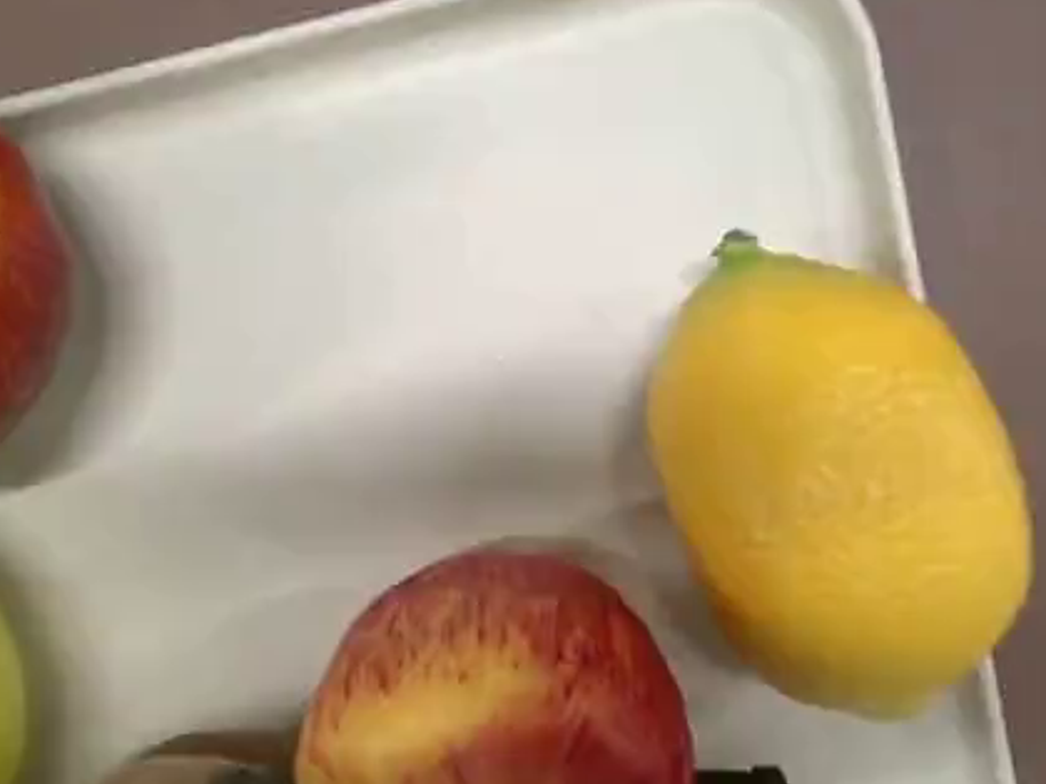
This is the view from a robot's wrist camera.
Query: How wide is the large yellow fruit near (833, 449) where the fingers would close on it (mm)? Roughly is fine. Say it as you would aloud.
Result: fifty-four millimetres
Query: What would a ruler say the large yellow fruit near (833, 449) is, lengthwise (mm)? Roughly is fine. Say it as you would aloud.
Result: ninety-two millimetres
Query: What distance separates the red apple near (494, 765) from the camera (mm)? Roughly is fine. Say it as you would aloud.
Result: one hundred twenty-three millimetres
